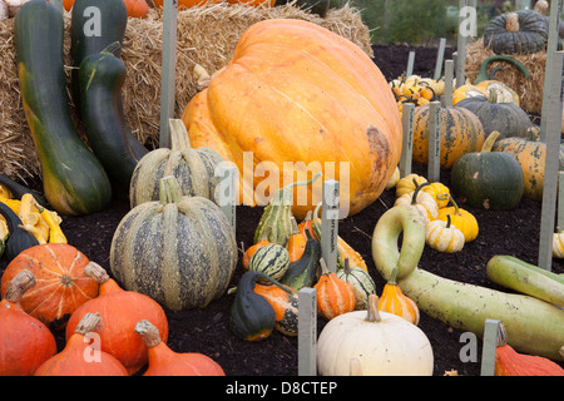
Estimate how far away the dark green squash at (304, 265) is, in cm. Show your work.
Edge pixels: (318, 241), (293, 290)
Real size ≈ 23.9 cm
Apparent size = √((318 - 293)² + (290 - 241)²) = 55 px
Focal length ≈ 590 px
Depth = focal length × real size / apparent size = 590 × 23.9 / 55 = 256.4 cm
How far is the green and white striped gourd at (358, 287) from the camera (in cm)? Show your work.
Edge pixels: (344, 259), (367, 301)
Real size ≈ 21.1 cm
Apparent size = √((367 - 344)² + (301 - 259)²) = 48 px
Depth = focal length × real size / apparent size = 590 × 21.1 / 48 = 259.4 cm
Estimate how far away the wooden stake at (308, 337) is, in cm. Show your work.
Edge pixels: (307, 287), (307, 376)
Real size ≈ 28.3 cm
Apparent size = 376 - 287 = 89 px
Depth = focal length × real size / apparent size = 590 × 28.3 / 89 = 187.6 cm
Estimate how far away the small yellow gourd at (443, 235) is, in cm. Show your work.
Edge pixels: (425, 238), (465, 238)
Real size ≈ 22.2 cm
Apparent size = 465 - 425 = 40 px
Depth = focal length × real size / apparent size = 590 × 22.2 / 40 = 327.4 cm
